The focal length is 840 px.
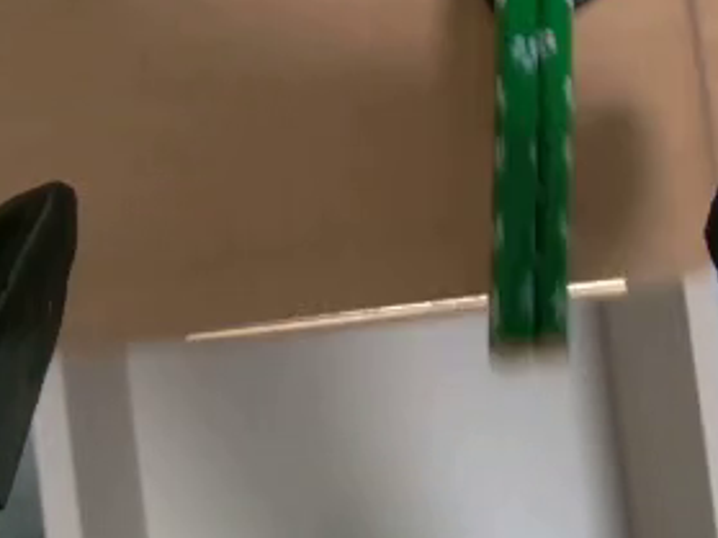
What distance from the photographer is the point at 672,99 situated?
0.550 feet

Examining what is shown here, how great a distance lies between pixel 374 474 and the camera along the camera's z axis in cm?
56.9

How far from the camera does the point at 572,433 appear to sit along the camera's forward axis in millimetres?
572

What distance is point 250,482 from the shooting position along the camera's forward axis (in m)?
0.566

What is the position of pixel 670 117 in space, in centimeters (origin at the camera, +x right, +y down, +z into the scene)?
(6.2, -3.0, 16.8)

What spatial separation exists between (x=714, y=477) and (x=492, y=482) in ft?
0.539

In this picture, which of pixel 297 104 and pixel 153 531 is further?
pixel 153 531

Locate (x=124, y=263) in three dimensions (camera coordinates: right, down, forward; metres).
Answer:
(-0.046, -0.001, 0.164)

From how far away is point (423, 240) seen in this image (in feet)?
0.545

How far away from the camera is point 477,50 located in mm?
166

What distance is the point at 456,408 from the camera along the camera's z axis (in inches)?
22.39

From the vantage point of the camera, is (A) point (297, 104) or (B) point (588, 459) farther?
(B) point (588, 459)

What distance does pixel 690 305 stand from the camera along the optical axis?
44.0 centimetres

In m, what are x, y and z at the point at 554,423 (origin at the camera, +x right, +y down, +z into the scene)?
(0.130, 0.103, 0.571)

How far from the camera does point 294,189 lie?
0.165 meters

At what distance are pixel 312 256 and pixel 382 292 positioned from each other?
15 mm

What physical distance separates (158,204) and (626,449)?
0.479 meters

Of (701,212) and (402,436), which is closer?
(701,212)

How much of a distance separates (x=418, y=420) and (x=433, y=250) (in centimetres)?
41.6

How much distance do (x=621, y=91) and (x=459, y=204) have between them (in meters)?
0.040
